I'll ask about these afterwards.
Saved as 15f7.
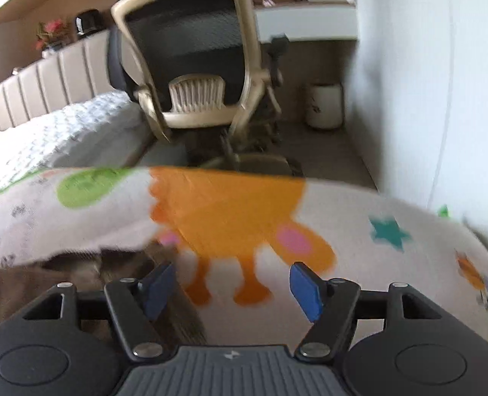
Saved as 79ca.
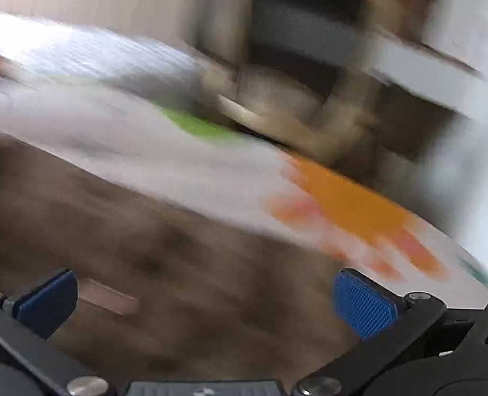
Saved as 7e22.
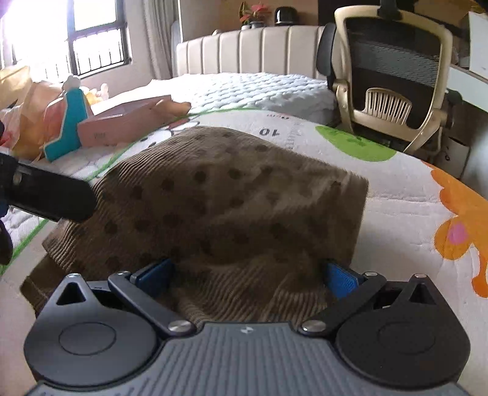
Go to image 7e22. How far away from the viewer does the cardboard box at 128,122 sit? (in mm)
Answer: Roughly 415 millimetres from the viewpoint.
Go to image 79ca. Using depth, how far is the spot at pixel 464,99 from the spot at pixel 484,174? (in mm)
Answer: Roughly 421 millimetres in a straight line.
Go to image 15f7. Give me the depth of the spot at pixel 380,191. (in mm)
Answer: Looks like 1085 millimetres.
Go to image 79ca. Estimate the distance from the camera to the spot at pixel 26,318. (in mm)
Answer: About 88 millimetres.
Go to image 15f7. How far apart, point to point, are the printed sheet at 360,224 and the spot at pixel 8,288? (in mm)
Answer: roughly 362 millimetres
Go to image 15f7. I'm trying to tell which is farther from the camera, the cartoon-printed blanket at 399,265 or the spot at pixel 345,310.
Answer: The farther one is the cartoon-printed blanket at 399,265.
